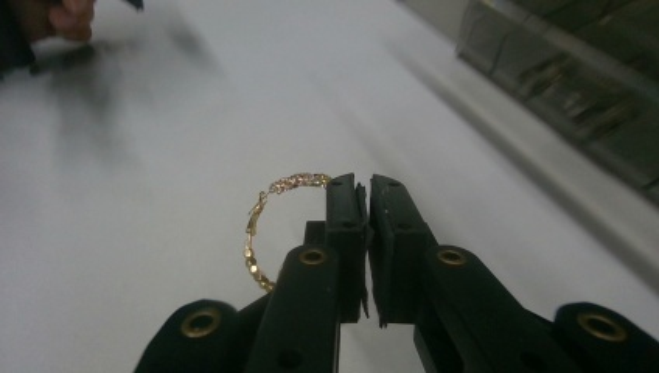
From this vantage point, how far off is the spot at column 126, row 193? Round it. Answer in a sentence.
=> The camera is 21 cm from the spot at column 126, row 193.
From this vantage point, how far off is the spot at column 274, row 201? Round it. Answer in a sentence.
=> The camera is 20 cm from the spot at column 274, row 201.
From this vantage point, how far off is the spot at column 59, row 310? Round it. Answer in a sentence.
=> The camera is 17 cm from the spot at column 59, row 310.
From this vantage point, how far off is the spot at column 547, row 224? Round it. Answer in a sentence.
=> The camera is 18 cm from the spot at column 547, row 224.
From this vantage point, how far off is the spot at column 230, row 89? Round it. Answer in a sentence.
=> The camera is 26 cm from the spot at column 230, row 89.
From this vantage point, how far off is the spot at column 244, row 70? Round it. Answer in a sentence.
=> The camera is 27 cm from the spot at column 244, row 70.
